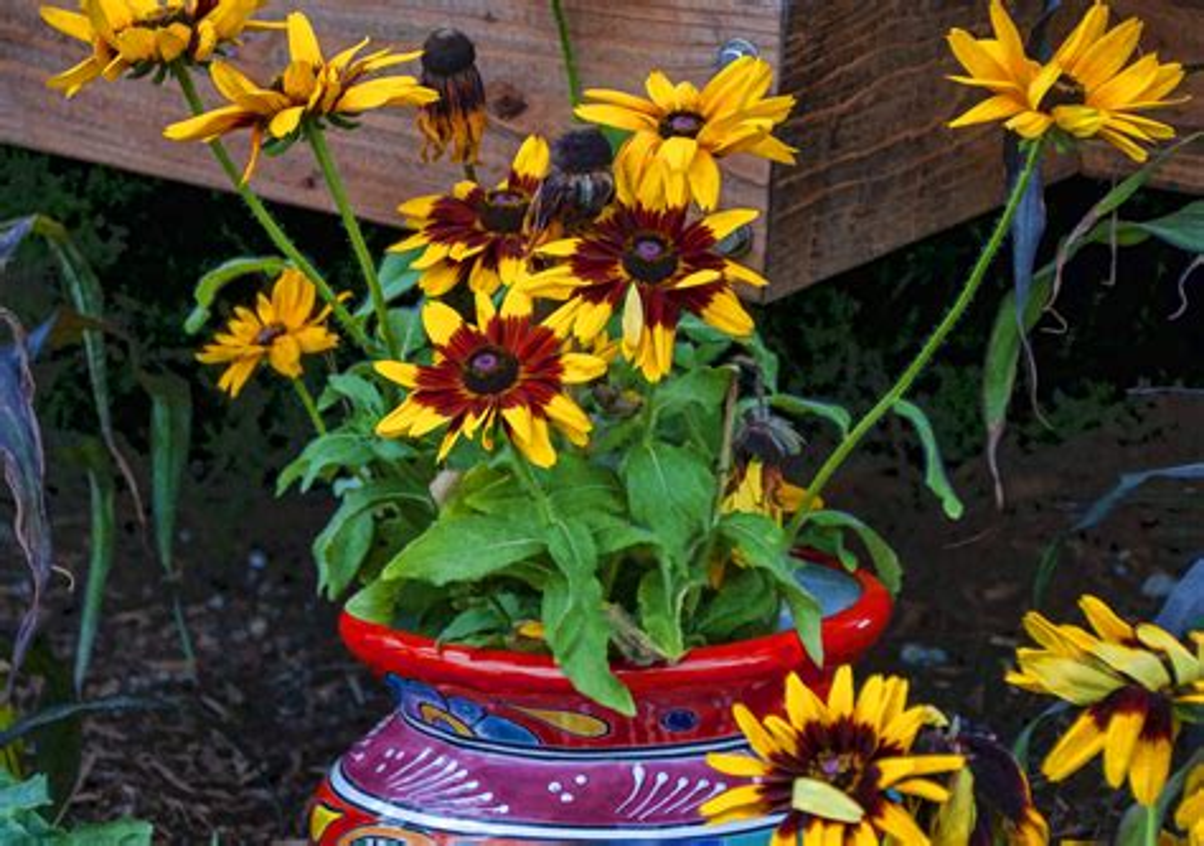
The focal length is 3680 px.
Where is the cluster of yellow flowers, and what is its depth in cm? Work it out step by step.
Location: (585, 260)
Edge pixels: (382, 433), (768, 82)
Span in the image = sqrt((768 - 382)^2 + (433 - 82)^2) = 522 px
Actual span ≈ 25.2 cm
Distance from the camera = focal length * actual span / span in the image = 3680 * 25.2 / 522 = 177.7 cm
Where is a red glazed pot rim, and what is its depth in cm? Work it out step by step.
Location: (684, 671)
Edge pixels: (369, 666), (877, 636)
Span in the image = sqrt((877 - 369)^2 + (666 - 636)^2) = 509 px
Actual span ≈ 25.8 cm
Distance from the camera = focal length * actual span / span in the image = 3680 * 25.8 / 509 = 186.5 cm
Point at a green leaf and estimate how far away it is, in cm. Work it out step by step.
Location: (95, 552)
Edge pixels: (77, 694), (102, 445)
Span in the image = sqrt((102 - 77)^2 + (694 - 445)^2) = 250 px
Actual span ≈ 15.2 cm
Distance from the camera = focal length * actual span / span in the image = 3680 * 15.2 / 250 = 223.7 cm
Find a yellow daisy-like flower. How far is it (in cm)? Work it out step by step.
Location: (303, 92)
Edge pixels: (163, 130), (420, 54)
Span in the image = sqrt((420 - 163)^2 + (130 - 54)^2) = 268 px
Actual span ≈ 13.2 cm
Distance from the camera = focal length * actual span / span in the image = 3680 * 13.2 / 268 = 181.3 cm
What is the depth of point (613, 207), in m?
1.82
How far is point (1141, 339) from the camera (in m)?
2.78
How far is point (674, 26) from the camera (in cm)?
199.6
